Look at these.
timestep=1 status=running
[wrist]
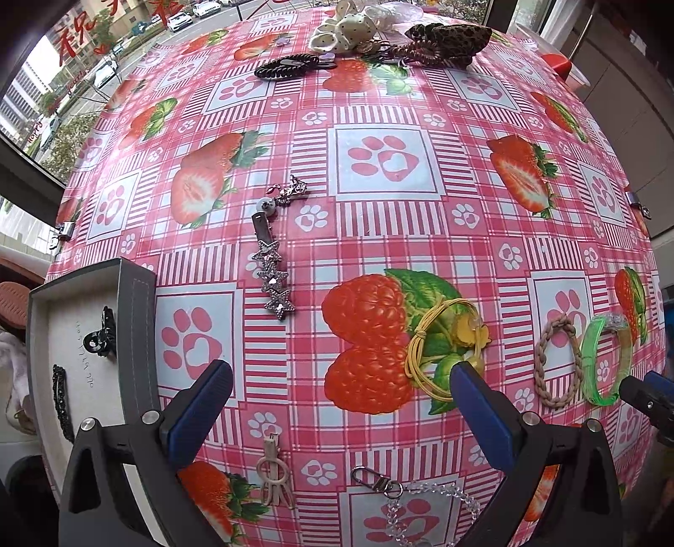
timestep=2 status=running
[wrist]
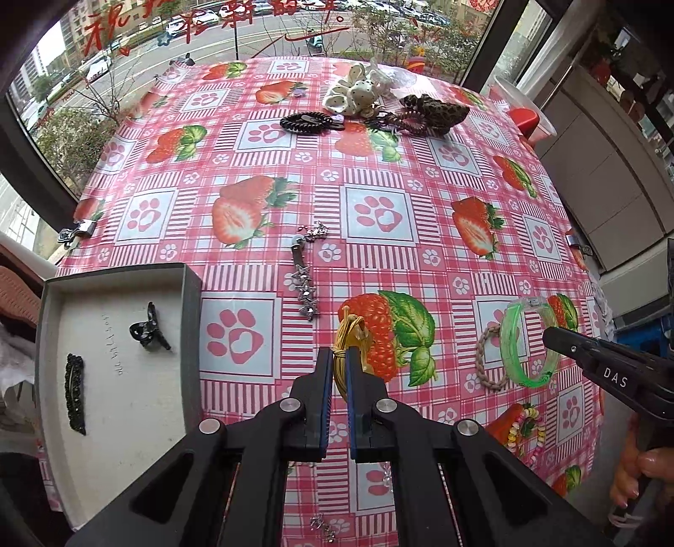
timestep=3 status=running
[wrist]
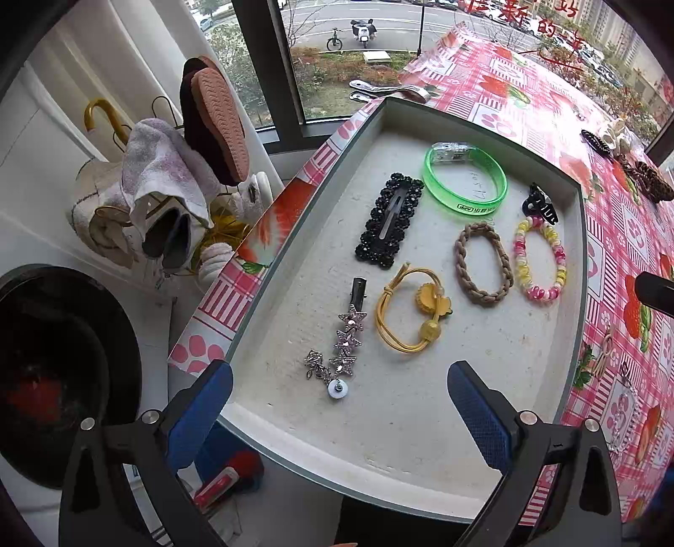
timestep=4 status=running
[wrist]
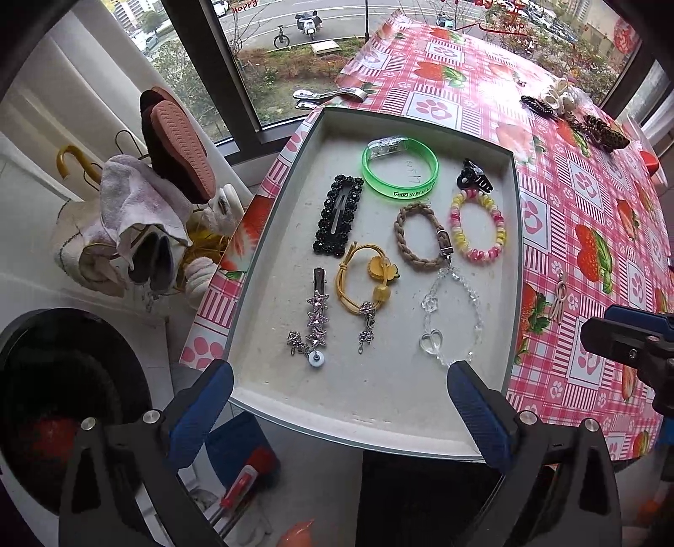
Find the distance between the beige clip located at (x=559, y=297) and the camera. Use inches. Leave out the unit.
7.8

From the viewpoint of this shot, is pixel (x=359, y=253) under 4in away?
no

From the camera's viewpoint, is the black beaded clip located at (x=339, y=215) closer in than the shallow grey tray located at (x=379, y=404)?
no

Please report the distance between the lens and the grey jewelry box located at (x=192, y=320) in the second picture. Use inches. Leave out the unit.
7.1

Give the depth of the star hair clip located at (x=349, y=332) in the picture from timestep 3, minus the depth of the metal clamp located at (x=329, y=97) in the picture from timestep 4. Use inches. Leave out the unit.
-5.1

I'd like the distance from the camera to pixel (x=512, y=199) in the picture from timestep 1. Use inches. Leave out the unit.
6.1

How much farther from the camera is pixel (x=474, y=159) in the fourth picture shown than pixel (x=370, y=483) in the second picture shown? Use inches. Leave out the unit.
2.5

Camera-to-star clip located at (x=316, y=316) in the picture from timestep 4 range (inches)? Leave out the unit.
8.0

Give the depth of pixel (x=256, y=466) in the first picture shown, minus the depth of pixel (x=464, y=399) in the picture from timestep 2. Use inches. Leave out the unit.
-3.4

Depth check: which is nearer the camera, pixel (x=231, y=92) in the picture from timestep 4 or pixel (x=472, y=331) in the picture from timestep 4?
pixel (x=472, y=331) in the picture from timestep 4

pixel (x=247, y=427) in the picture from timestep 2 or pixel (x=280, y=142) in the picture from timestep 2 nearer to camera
pixel (x=247, y=427) in the picture from timestep 2

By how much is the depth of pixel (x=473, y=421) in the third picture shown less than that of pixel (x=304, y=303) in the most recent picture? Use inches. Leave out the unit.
5.3

